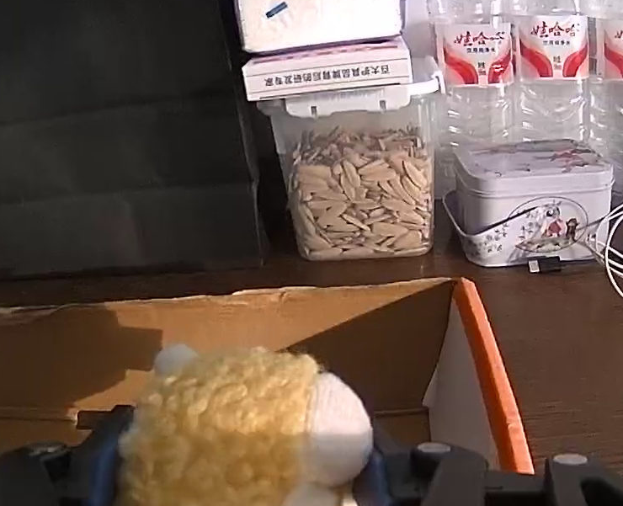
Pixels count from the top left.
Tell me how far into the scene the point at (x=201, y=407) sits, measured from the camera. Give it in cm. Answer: In camera coordinates, the point at (x=201, y=407) has a depth of 11.1 centimeters.
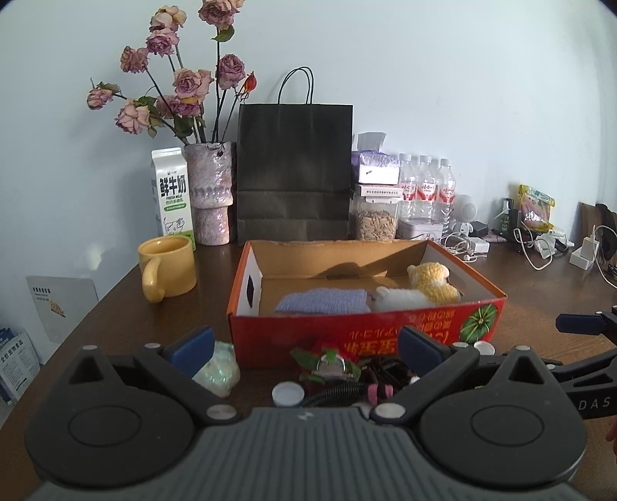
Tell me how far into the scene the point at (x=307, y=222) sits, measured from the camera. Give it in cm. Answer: In camera coordinates, the point at (x=307, y=222) has a depth of 65.1 centimeters.
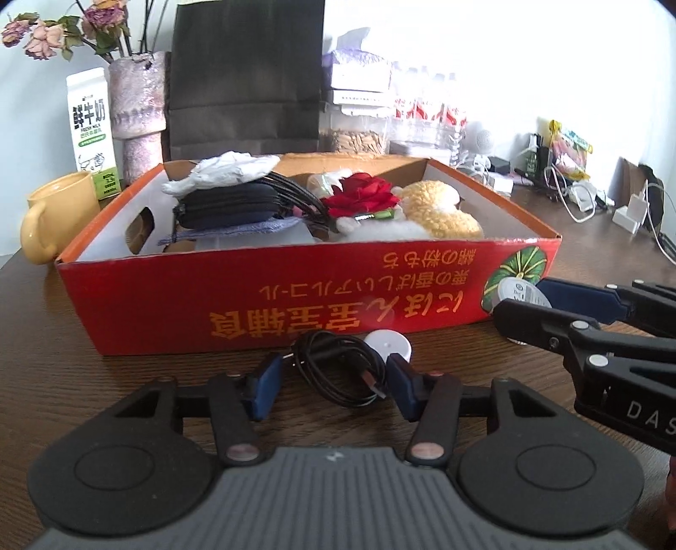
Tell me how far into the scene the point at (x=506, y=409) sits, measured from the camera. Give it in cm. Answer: In camera coordinates, the point at (x=506, y=409) has a depth of 7.2 centimeters.
